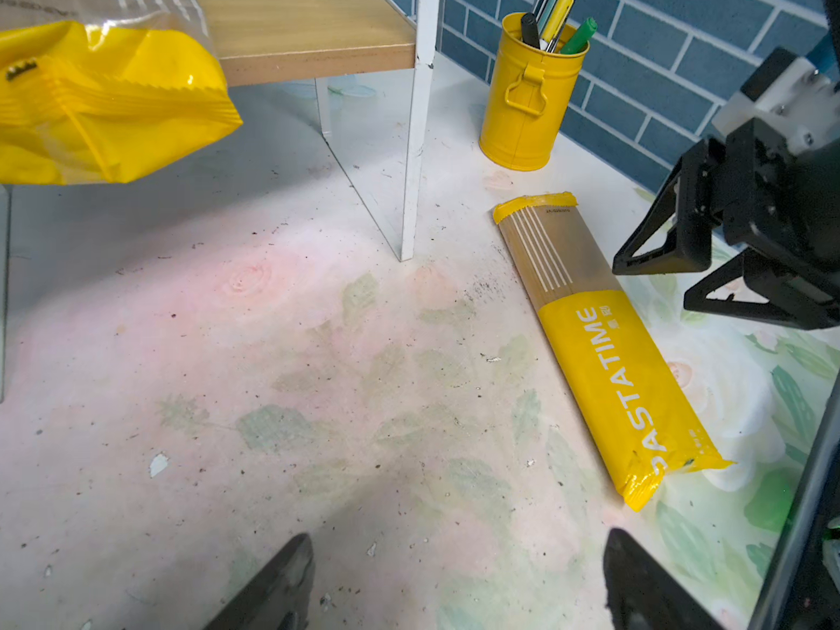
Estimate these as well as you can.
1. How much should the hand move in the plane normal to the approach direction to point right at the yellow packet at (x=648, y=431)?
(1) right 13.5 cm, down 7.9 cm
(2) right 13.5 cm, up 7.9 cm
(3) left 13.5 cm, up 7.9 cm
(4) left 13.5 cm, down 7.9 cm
(1)
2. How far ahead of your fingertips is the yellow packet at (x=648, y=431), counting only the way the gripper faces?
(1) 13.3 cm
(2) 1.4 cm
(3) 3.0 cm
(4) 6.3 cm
(1)
